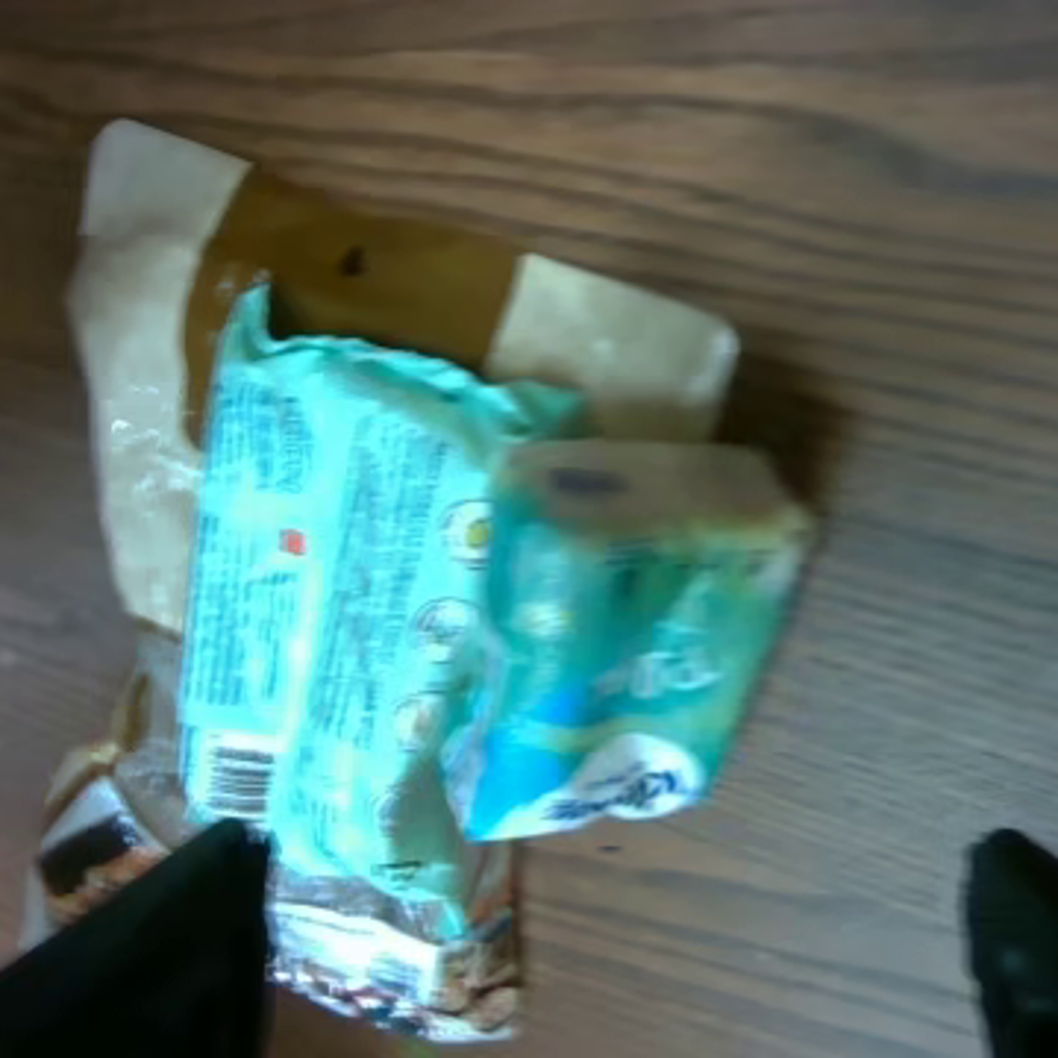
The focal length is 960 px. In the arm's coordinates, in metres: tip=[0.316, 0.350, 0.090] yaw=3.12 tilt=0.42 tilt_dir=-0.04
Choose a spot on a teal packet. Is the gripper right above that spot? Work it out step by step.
Teal packet: pixel (362, 430)
Where the gripper would land: (858, 519)
Error right in the picture ≈ -0.085 m
Error up in the picture ≈ 0.016 m
Picture right, in the arm's axes = (cos(yaw), sin(yaw)) = (cos(3.12), sin(3.12)) = (-1.000, 0.022)
Picture up, in the arm's axes = (-sin(yaw), cos(yaw)) = (-0.022, -1.000)
Move = error right × picture right + error up × picture up = -0.085 × (-1.000, 0.022) + 0.016 × (-0.022, -1.000) = (0.085, -0.018) m
New position = tip + move = (0.316, 0.350) + (0.085, -0.018) = (0.401, 0.332) m
Distance to move = √(0.085² + (-0.018)²) = 0.087 m
Lined up (within 0.02 m)? 0.087 ≥ 0.02, so no
